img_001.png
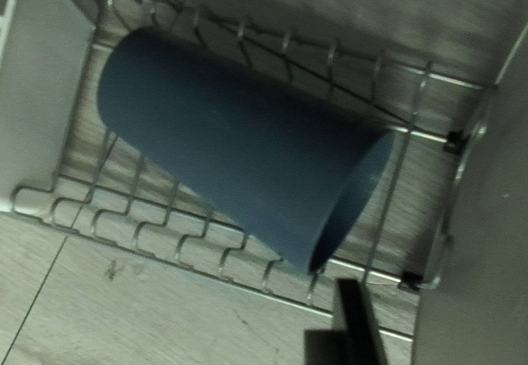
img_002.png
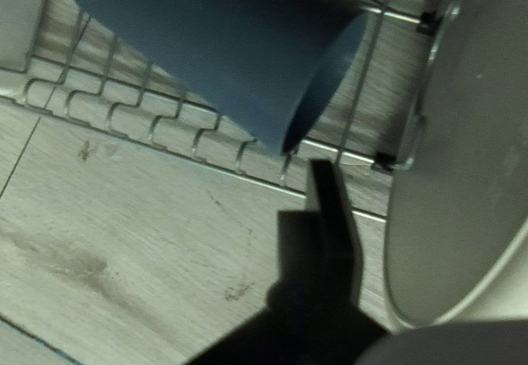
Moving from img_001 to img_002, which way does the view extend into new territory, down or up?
down
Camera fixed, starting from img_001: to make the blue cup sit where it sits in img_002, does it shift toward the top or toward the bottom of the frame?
toward the top
